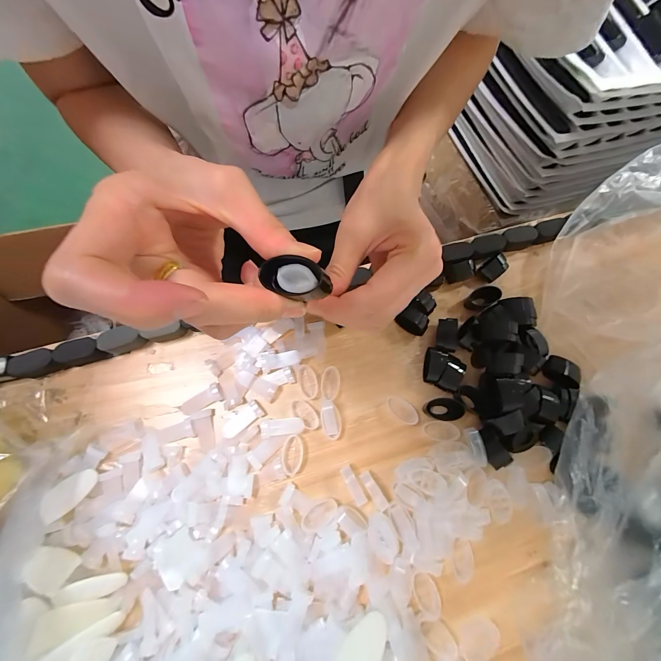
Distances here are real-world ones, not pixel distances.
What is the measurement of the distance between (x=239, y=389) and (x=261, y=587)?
0.155 meters

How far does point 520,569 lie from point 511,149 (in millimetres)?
596

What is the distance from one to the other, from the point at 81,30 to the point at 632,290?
512mm

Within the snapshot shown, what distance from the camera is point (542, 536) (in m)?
0.255

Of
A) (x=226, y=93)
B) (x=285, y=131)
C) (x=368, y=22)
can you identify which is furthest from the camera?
(x=285, y=131)

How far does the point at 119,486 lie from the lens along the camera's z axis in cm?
25.2

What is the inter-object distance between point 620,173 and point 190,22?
0.409m

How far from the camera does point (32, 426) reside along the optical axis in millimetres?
269

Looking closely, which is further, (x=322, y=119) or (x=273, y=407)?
(x=273, y=407)

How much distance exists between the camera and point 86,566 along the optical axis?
228mm

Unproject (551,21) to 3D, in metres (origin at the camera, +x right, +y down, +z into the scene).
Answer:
(0.175, -0.245, 0.233)

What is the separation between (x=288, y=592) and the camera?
0.736 ft

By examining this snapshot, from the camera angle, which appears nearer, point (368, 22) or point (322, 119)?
point (368, 22)

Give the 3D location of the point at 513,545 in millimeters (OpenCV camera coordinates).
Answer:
(157, 184, 252)

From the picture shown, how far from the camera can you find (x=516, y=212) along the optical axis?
0.571 meters

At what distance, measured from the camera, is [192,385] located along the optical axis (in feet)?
0.925

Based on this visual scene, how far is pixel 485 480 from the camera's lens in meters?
0.255

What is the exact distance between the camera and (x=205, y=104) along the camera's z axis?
0.207 meters

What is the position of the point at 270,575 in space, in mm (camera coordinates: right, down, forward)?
(-46, 189, 227)

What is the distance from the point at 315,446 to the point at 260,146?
0.259 meters

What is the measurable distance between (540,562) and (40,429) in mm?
452

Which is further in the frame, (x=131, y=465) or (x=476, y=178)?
(x=476, y=178)

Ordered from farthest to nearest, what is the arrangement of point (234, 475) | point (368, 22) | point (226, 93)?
point (234, 475), point (226, 93), point (368, 22)
